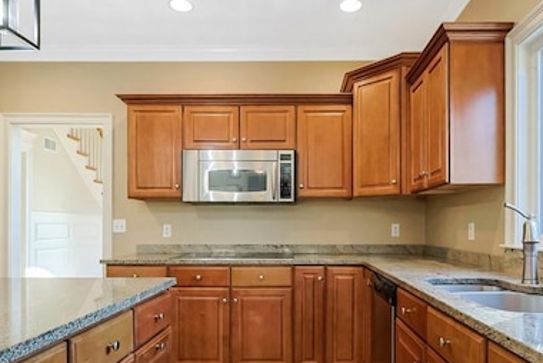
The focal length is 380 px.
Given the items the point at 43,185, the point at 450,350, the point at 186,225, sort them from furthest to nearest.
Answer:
1. the point at 43,185
2. the point at 186,225
3. the point at 450,350

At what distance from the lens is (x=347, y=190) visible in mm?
3137

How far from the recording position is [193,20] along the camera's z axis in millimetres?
3191

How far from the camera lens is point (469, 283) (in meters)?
1.77

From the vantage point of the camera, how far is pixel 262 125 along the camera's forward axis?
323 cm

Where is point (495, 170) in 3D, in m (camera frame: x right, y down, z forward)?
(1.22, -0.05, 2.03)

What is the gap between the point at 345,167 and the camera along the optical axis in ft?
10.3

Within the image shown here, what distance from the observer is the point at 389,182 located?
2.87m

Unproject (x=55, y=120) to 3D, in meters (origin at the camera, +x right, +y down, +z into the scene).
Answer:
(-1.93, -0.52, 3.66)

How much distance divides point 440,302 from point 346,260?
1.56m

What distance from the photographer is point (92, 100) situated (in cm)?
366

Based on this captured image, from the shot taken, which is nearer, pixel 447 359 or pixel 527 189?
pixel 447 359

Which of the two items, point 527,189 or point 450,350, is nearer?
point 450,350

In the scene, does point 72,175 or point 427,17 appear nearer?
point 427,17

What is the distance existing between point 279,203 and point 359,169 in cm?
75

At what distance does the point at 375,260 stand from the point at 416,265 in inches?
13.5

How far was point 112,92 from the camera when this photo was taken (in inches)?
144

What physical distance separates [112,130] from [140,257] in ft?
4.16

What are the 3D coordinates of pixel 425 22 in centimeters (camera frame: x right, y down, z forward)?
(122, -123, 310)

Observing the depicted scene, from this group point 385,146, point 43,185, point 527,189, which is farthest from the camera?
point 43,185

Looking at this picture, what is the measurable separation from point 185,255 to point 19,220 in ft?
5.26

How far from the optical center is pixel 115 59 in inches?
145

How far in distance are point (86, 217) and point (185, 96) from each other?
325cm
